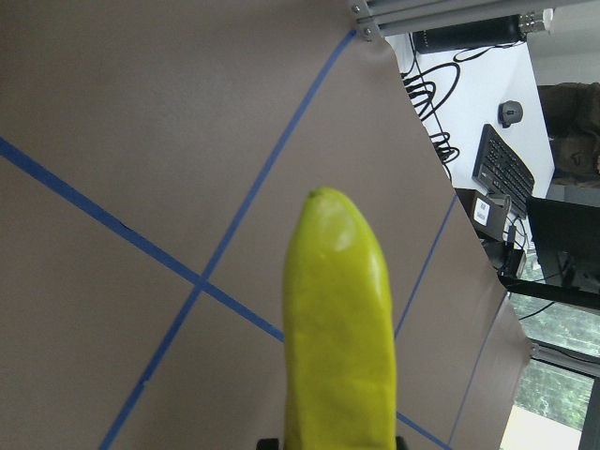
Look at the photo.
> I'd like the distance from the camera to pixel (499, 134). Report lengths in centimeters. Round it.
Approx. 118 centimeters
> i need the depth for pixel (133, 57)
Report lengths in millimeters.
Approx. 350 millimeters
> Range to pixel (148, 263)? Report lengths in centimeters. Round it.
Approx. 39 centimeters
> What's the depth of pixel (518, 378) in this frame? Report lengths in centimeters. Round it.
Approx. 128 centimeters
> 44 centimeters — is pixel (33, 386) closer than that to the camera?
Yes
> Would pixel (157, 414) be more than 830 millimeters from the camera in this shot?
No
